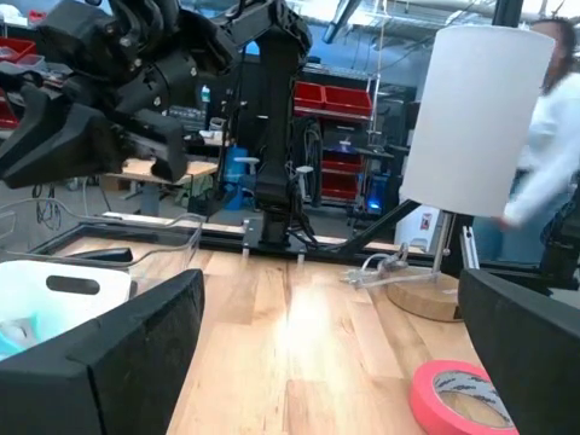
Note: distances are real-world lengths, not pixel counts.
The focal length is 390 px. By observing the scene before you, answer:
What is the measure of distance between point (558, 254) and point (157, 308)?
3.005 feet

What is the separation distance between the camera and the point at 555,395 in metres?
0.07

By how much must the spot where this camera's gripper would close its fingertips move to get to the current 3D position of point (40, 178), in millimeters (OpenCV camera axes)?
(-198, -49, 184)

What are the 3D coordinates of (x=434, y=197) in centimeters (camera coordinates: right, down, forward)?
(21.0, -2.9, 56.3)

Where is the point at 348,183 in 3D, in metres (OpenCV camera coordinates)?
(0.742, -0.433, 4.926)

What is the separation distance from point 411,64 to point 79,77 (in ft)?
16.73

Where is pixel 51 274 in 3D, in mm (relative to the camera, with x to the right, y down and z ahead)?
(-260, 63, 430)

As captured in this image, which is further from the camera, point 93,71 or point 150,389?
point 93,71

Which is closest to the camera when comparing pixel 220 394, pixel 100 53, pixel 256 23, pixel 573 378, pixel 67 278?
pixel 573 378

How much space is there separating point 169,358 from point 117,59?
0.30m

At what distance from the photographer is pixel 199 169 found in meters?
2.14

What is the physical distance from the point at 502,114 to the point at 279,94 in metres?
0.34

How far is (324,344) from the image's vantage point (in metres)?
0.48

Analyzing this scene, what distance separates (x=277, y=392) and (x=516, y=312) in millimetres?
349

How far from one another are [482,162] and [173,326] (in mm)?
543

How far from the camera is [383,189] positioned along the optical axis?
468.5cm

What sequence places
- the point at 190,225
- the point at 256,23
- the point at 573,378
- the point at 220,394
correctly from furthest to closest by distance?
the point at 190,225, the point at 256,23, the point at 220,394, the point at 573,378

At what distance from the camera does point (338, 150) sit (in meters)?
4.84

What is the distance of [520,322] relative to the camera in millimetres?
80

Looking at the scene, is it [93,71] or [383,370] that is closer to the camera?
[93,71]

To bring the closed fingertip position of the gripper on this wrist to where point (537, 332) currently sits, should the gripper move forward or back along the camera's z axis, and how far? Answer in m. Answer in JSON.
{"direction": "back", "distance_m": 0.033}

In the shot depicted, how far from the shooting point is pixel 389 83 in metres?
4.87

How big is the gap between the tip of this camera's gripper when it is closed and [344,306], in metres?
0.51

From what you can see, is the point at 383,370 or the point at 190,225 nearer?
the point at 383,370

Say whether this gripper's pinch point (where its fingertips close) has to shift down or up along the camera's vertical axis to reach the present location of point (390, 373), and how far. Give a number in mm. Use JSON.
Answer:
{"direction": "down", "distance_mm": 158}

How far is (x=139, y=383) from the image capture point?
72 millimetres

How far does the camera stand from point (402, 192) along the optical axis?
24.79 inches
